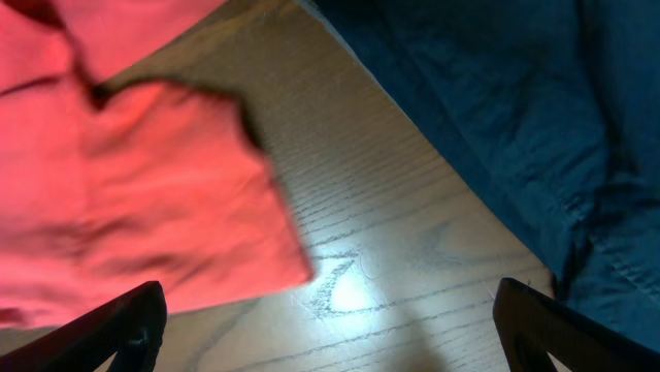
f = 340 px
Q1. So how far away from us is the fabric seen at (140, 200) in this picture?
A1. 260 mm

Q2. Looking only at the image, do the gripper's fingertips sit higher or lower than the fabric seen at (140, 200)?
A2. Lower

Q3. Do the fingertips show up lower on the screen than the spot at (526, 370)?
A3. No

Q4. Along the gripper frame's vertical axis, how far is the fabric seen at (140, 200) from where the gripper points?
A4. 49 mm down

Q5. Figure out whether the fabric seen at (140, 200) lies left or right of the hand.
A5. Left

